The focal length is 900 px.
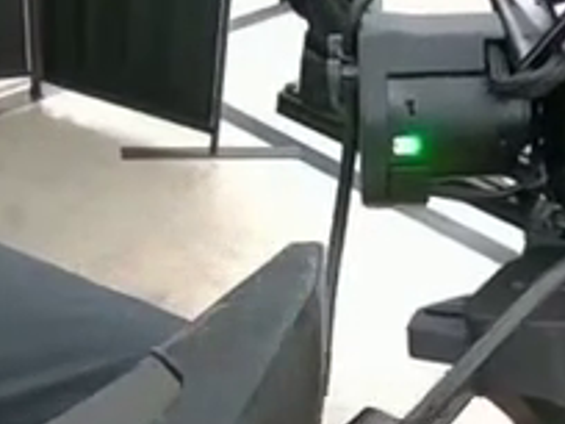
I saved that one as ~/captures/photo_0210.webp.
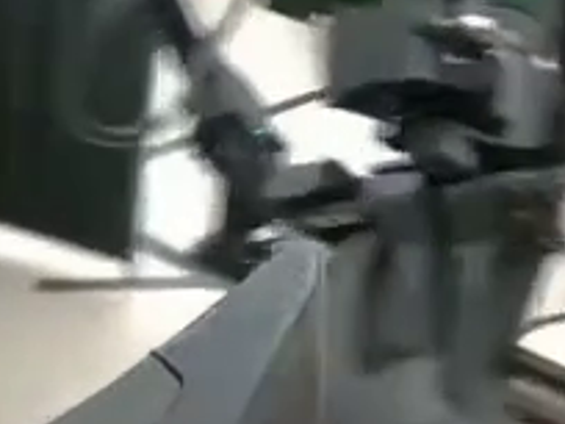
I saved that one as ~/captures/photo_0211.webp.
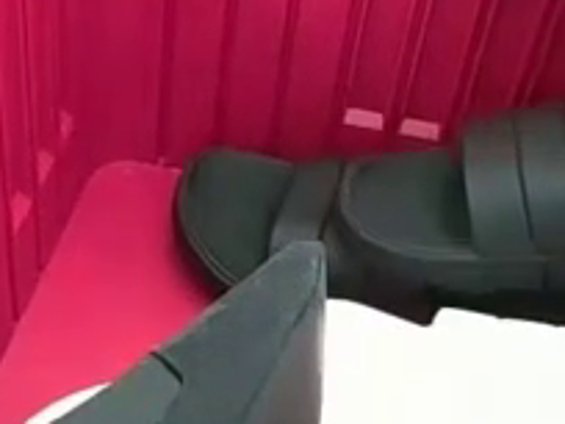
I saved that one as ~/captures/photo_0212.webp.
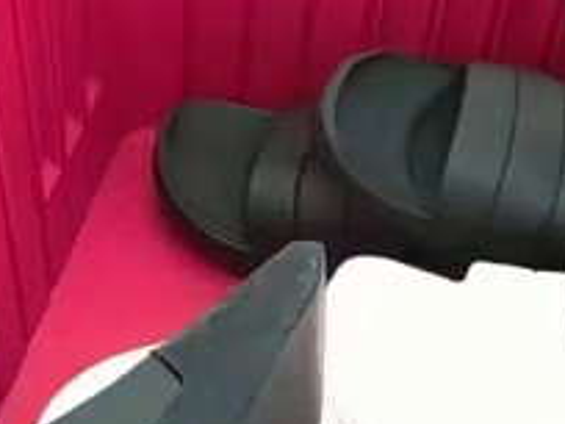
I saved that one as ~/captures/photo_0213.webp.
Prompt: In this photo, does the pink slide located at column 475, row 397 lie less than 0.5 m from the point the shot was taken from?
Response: Yes

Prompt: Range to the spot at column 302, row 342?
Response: 0.087 m

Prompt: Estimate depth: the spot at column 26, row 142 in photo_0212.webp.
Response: 0.398 m

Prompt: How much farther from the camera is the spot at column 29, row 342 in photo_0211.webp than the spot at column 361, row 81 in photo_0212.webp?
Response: 1.514 m

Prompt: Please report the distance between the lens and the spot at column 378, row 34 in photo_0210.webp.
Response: 0.348 m

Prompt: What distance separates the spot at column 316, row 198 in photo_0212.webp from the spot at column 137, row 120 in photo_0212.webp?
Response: 0.116 m

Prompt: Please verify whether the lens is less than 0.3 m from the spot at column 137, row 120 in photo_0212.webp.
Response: No

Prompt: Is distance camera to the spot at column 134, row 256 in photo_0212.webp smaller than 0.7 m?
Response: Yes

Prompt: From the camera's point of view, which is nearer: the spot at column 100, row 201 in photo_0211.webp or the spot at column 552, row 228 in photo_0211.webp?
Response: The spot at column 552, row 228 in photo_0211.webp

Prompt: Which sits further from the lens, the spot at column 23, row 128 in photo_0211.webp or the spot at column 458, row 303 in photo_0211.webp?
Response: The spot at column 23, row 128 in photo_0211.webp

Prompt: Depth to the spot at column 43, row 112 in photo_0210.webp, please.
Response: 2.245 m

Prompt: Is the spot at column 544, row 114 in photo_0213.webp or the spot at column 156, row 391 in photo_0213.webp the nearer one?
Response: The spot at column 156, row 391 in photo_0213.webp

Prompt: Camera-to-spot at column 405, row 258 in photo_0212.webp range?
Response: 0.368 m

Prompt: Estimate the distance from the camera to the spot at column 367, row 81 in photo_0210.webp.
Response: 0.349 m

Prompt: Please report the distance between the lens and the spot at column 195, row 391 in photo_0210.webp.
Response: 0.071 m

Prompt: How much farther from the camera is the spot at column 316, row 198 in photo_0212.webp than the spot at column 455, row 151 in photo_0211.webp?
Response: 0.093 m

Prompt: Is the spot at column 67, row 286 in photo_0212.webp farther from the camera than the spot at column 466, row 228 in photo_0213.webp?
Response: Yes

